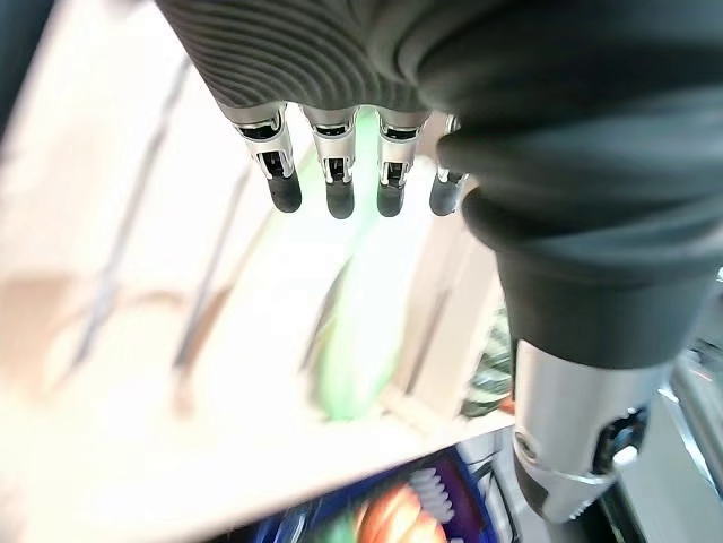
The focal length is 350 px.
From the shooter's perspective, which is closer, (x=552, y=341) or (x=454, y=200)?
(x=552, y=341)

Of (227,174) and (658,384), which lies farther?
(227,174)

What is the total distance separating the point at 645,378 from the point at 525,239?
0.040 metres

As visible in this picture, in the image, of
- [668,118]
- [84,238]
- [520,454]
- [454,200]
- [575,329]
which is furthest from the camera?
[84,238]

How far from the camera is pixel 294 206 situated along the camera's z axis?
0.158 m

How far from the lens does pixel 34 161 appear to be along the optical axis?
24.0 cm

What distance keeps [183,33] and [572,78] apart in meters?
0.067

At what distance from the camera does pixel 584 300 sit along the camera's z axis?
0.065 meters

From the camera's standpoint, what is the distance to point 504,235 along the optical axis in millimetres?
64

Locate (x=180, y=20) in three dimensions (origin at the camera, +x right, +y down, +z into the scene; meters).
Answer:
(-0.034, -0.048, 0.063)

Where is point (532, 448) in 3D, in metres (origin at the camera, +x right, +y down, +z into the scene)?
(0.041, 0.039, 0.090)

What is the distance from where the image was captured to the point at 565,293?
66mm

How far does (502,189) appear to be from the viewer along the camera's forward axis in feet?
0.197

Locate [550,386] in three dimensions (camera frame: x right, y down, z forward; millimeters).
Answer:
(40, 21, 78)

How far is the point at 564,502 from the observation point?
0.096 metres

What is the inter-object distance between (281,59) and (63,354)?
30.1 cm

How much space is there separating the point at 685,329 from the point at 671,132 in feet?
0.125

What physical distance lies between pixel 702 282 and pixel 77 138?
34.9 cm

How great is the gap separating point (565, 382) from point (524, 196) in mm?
43

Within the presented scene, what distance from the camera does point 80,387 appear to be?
0.847ft

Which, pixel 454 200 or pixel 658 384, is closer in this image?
pixel 658 384

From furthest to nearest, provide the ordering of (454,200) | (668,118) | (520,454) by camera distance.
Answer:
(454,200), (520,454), (668,118)

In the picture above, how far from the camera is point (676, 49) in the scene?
0.142ft
